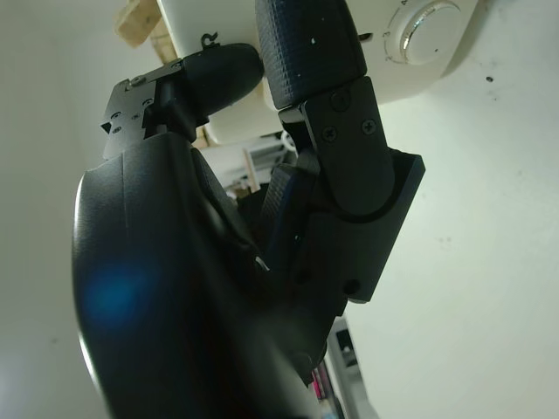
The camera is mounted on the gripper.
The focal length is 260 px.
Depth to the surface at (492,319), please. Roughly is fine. 21 cm.
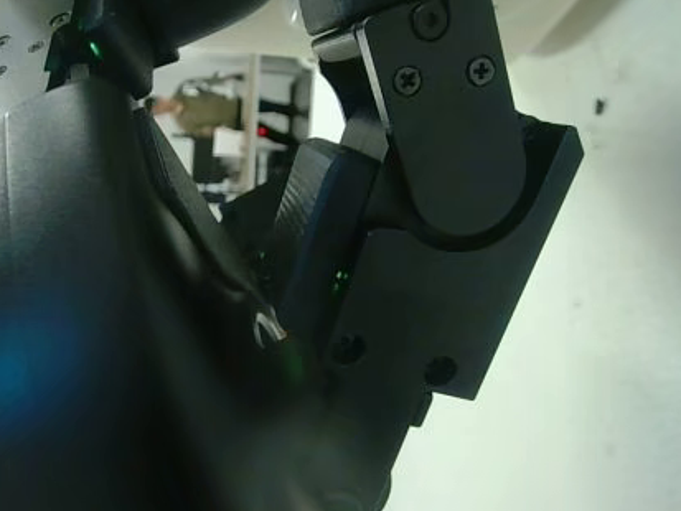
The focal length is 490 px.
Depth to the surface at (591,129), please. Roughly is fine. 14 cm.
